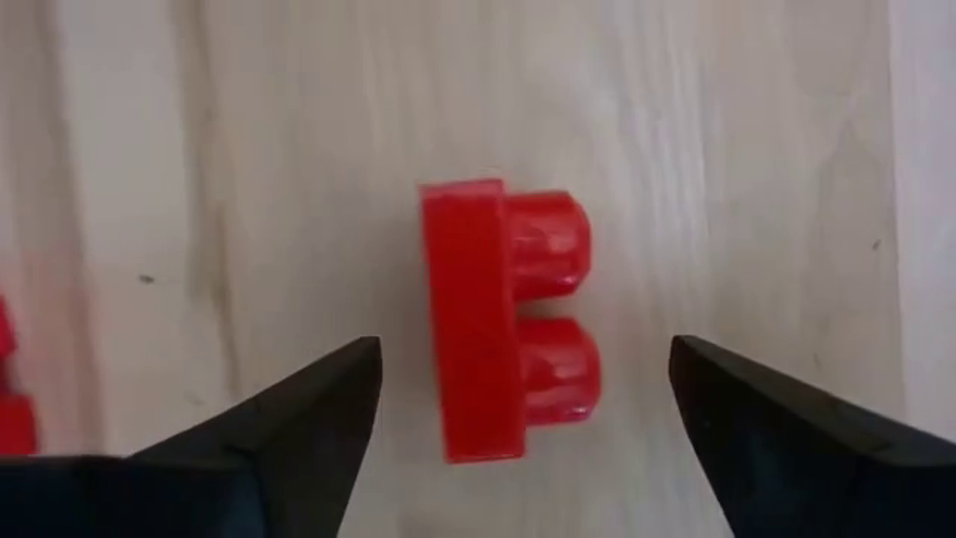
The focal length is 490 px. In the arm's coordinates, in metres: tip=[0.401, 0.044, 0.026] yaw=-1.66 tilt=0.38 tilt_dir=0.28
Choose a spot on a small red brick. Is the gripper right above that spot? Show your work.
Small red brick: at (507, 319)
Going straight down, the gripper lands at: (530, 353)
Offset right in the picture: about -0.005 m
Offset up in the picture: about 0.009 m
Picture right, in the arm's axes = (cos(yaw), sin(yaw)) = (cos(-1.66), sin(-1.66)) = (-0.089, -0.996)
Picture up, in the arm's axes = (-sin(yaw), cos(yaw)) = (0.996, -0.089)
Move = offset right * picture right + offset up * picture up = -0.005 * (-0.089, -0.996) + 0.009 * (0.996, -0.089) = (0.009, 0.004) m
Goal = tip + move = (0.401, 0.044) + (0.009, 0.004) = (0.410, 0.048) m
Length of the move = sqrt(0.009^2 + 0.004^2) = 0.010 m
Lined up (within 0.02 m)? 0.010 < 0.02, so yes
